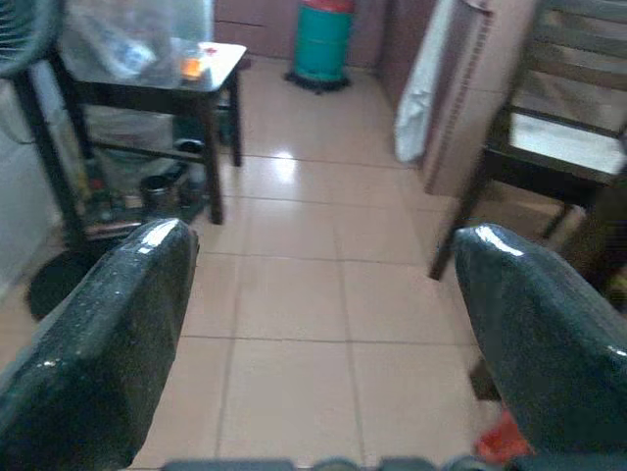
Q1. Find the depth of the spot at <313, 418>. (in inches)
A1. Roughly 32.5in.

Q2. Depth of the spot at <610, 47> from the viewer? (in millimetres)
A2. Roughly 1031mm.

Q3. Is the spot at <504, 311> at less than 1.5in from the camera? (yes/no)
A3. No.

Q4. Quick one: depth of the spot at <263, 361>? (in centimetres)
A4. Roughly 90.6cm.

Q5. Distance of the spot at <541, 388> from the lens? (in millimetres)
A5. Roughly 70mm.

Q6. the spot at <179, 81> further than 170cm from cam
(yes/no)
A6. No.

